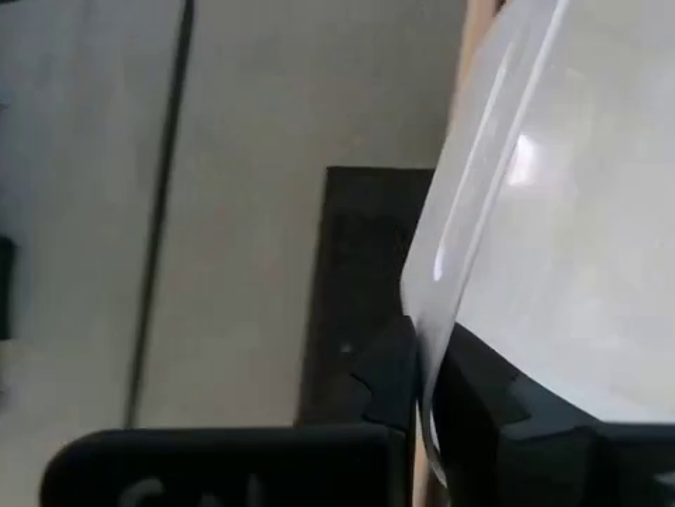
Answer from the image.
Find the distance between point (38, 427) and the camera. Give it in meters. 2.046 m
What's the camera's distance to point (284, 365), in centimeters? 141.8 cm
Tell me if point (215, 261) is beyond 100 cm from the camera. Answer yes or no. yes
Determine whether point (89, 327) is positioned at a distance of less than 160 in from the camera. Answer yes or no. yes
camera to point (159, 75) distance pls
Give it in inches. 70.6 in
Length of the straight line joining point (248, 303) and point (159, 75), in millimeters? 969 mm
